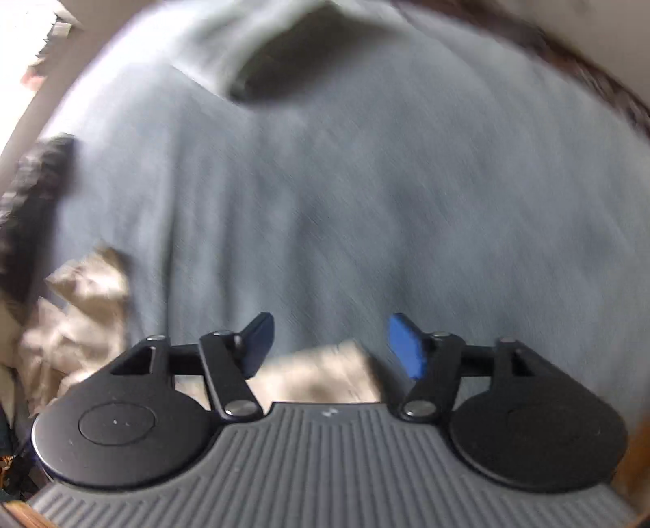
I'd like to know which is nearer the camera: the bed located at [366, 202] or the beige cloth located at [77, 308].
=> The bed.
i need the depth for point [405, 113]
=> Around 0.289 m.
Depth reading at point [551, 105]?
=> Around 0.239 m.
